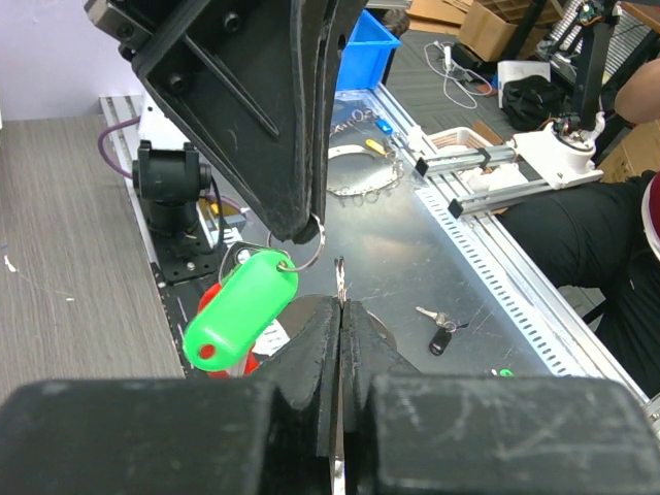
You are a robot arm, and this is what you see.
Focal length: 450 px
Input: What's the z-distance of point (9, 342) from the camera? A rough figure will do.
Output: 49 centimeters
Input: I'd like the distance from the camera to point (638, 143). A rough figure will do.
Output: 203 centimeters
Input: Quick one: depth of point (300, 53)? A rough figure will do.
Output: 15 centimeters
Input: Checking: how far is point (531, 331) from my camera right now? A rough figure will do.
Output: 66 centimeters
